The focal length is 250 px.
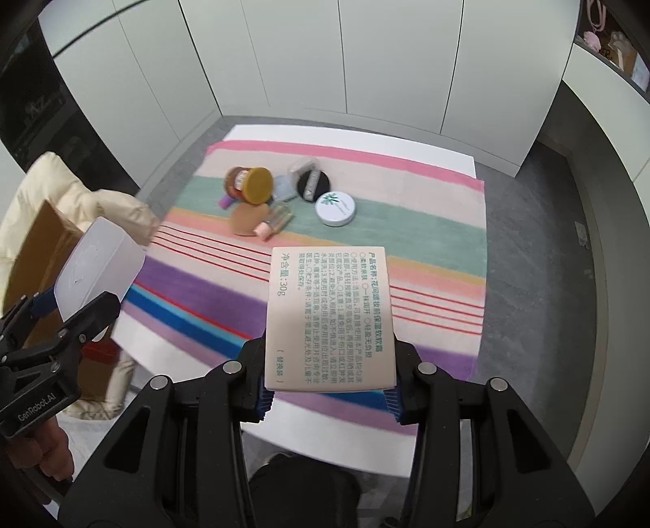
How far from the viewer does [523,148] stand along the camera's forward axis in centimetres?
78.1

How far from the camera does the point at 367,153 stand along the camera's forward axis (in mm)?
423

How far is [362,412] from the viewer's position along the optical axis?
0.242 meters

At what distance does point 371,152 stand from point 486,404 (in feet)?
1.437

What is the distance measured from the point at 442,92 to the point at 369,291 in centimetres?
108.7

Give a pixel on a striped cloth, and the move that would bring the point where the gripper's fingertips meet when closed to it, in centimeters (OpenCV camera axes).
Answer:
(439, 228), offset (16.5, -7.6, 21.1)

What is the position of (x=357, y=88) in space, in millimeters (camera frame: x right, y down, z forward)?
(141, -756, 944)

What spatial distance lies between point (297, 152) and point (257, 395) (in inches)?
17.49

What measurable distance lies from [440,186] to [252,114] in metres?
1.363

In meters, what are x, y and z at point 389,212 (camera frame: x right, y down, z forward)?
(0.094, -0.064, 0.360)

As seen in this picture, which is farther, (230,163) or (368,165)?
(230,163)

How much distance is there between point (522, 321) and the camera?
66.2cm

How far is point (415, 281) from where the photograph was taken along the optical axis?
308mm

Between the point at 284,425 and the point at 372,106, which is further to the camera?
the point at 372,106

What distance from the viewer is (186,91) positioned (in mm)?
1048

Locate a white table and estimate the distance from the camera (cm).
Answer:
[441,156], 40.9 cm

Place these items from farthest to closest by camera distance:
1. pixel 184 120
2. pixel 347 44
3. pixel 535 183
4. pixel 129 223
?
pixel 184 120
pixel 535 183
pixel 347 44
pixel 129 223

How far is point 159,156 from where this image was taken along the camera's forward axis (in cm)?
109.7

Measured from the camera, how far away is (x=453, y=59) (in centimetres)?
63.2
